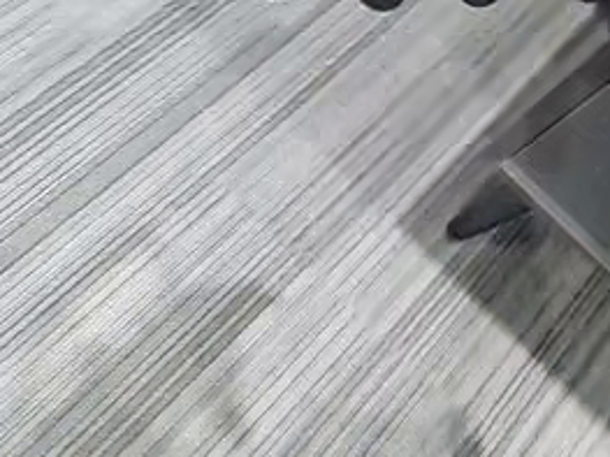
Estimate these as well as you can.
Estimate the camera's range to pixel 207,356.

Depth: 650 millimetres.

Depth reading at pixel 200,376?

Looks like 647 millimetres.

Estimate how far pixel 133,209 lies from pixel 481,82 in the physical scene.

Around 349 millimetres.

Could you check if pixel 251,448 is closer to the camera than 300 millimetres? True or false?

false

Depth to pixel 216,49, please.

716 millimetres.

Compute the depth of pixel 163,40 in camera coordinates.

717 millimetres, roughly.

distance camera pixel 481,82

About 722 millimetres.

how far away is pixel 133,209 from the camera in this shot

It's roughly 677 millimetres from the lens.

